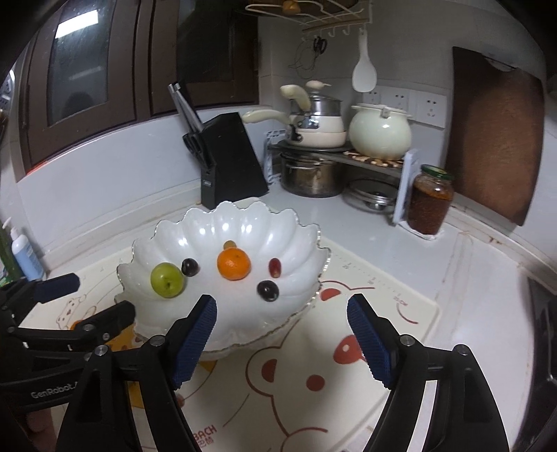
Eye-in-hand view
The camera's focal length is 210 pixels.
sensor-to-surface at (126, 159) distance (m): 0.388
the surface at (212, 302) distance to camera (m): 0.108
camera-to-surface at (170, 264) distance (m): 0.264
